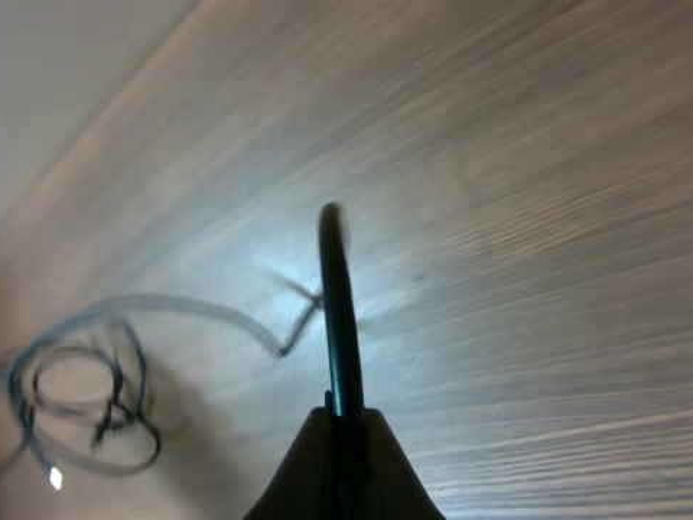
* **depth at the surface at x=452, y=110 (cm):** 35.1
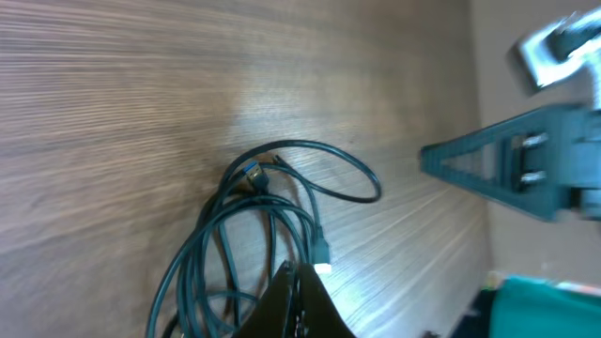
* **depth at the surface at x=342, y=270 (cm):** 36.8
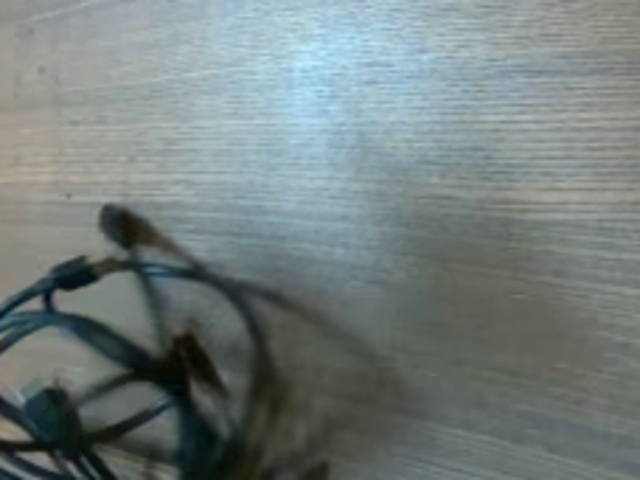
* **depth at the surface at x=82, y=99 (cm):** 49.4
